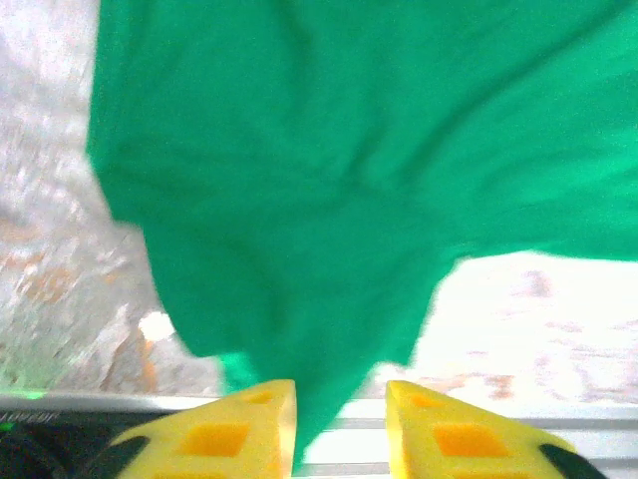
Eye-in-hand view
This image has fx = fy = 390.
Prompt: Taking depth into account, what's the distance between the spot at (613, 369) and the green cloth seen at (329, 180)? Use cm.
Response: 24.0 centimetres

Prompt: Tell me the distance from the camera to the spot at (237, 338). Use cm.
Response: 18.9 centimetres

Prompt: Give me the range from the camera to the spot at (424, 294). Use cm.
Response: 21.7 centimetres

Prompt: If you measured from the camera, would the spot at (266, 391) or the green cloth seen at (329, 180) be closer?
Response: the spot at (266, 391)

